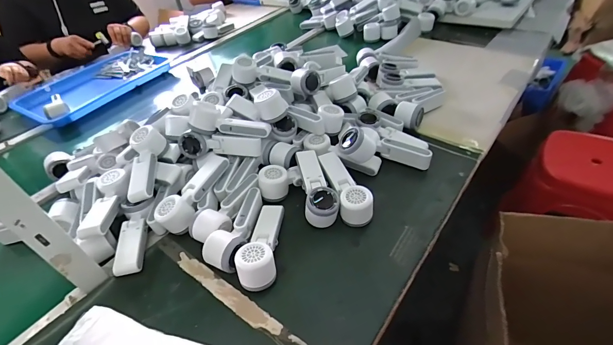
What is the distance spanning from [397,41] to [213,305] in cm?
99.9

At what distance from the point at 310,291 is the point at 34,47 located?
159.7 cm

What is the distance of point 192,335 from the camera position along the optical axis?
47.3 centimetres

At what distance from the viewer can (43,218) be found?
17.77 inches

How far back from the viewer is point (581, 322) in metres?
0.88

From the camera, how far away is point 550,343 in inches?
37.70

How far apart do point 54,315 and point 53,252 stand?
0.13 metres

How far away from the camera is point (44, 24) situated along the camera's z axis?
141.2cm

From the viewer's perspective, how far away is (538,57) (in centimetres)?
93.6

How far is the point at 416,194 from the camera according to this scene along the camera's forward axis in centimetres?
63.5

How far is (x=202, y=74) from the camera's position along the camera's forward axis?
1072 millimetres

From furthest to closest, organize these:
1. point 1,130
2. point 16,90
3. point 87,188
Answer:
point 16,90 → point 1,130 → point 87,188

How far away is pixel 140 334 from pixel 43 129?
833mm

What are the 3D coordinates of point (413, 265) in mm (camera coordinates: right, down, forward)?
(169, 147, 518)

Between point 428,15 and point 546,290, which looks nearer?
point 546,290

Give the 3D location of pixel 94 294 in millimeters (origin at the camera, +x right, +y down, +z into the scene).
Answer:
(-339, 194, 521)

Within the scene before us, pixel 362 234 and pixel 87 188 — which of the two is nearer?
pixel 362 234

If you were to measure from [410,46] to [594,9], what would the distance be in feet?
5.53

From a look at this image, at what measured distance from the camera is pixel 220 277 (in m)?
0.54

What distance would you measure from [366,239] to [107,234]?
454 mm

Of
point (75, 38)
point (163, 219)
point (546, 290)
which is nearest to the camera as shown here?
point (163, 219)

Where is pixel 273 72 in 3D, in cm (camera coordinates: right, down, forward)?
(-8.1, -24.8, 81.0)

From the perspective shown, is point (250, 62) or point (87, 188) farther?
point (250, 62)
